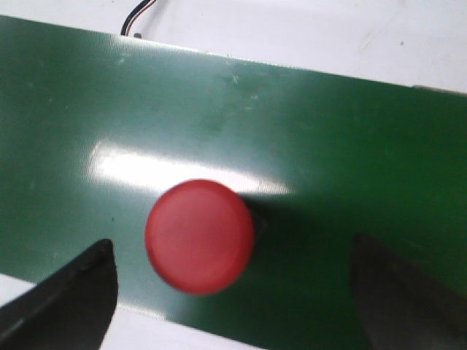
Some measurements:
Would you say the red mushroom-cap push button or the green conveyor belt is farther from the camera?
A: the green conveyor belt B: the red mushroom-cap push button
A
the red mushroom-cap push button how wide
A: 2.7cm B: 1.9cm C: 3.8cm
C
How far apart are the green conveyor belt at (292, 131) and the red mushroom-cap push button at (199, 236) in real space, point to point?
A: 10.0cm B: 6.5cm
A
